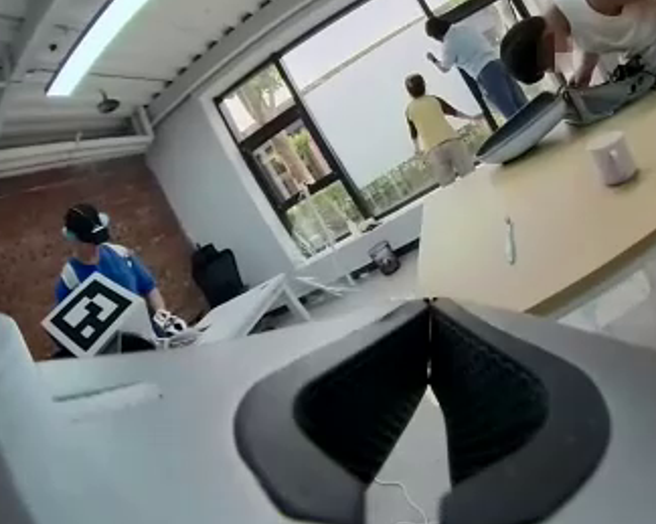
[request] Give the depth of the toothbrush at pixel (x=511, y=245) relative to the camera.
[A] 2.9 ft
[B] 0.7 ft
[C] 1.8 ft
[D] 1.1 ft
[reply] [C] 1.8 ft
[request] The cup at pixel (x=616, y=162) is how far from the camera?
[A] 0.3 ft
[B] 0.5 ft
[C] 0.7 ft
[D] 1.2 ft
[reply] [D] 1.2 ft
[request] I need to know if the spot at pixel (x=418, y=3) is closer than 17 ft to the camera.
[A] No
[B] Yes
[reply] [B] Yes
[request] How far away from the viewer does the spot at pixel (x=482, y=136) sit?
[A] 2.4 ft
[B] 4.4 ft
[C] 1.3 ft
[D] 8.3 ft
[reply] [D] 8.3 ft
